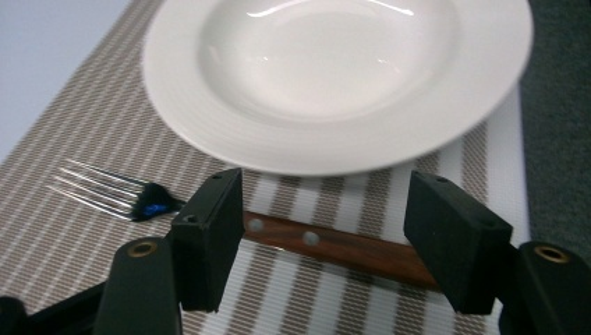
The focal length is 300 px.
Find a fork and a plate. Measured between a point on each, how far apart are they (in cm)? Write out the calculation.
Fork: at (335, 244), depth ~ 13.5 cm
Plate: at (335, 77), depth ~ 18.7 cm
Offset across the image ~ 9.0 cm
Depth offset = 18.7 - 13.5 = 5.2 cm
Straight-line distance = sqrt(offset across the image**2 + depth offset**2) = sqrt(9.0**2 + 5.2**2) = 10.4 cm
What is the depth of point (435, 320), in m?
0.12
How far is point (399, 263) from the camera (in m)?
0.13
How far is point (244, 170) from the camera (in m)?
0.17
